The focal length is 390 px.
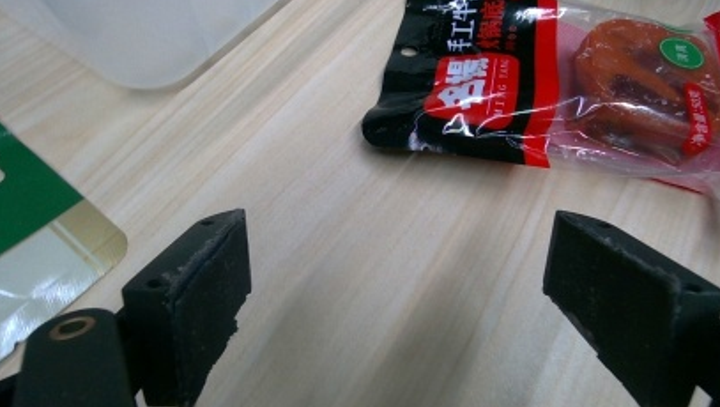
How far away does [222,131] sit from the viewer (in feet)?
0.49

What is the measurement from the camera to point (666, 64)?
145 millimetres

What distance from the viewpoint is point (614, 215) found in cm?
14.3

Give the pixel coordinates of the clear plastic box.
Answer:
(149,36)

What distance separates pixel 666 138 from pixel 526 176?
0.05 m

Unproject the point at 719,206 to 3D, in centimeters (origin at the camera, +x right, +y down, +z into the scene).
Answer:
(13.9, 0.1, 14.6)

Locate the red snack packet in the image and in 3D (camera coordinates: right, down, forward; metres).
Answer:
[554, 78], at (0.075, -0.048, 0.146)

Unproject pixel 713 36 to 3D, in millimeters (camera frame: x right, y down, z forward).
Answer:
(158, -75, 170)

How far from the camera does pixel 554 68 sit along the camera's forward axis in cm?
15.0

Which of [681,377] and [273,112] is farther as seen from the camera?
[273,112]

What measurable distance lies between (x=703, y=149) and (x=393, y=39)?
12.9cm

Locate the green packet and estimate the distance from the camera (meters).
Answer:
[32, 225], 0.128 meters

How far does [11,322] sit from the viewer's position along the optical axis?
0.11 m

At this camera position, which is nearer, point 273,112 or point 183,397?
point 183,397

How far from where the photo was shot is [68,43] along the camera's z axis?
157 millimetres

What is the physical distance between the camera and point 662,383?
6.4cm

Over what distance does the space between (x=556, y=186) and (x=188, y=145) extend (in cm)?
14.2

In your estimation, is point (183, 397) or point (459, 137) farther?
point (459, 137)

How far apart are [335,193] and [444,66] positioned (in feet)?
0.23

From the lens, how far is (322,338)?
0.390 ft
